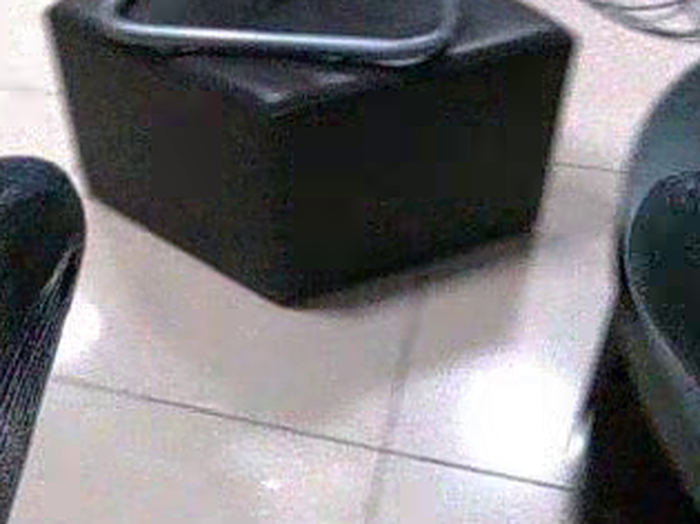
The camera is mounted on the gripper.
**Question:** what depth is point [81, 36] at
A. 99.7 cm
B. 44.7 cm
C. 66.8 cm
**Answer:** A

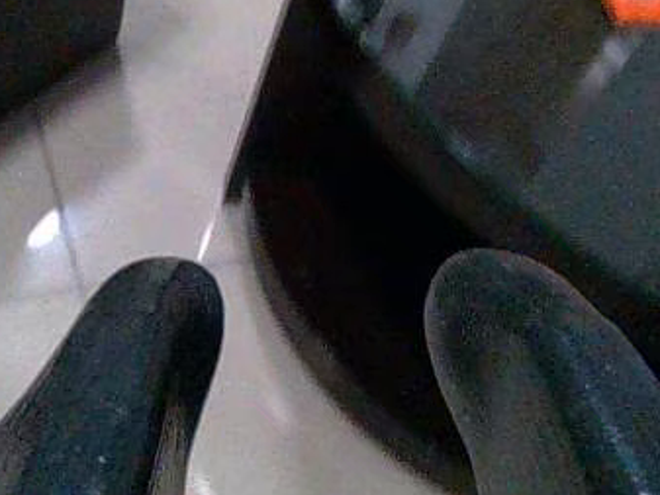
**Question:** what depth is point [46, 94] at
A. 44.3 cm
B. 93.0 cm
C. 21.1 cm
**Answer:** B

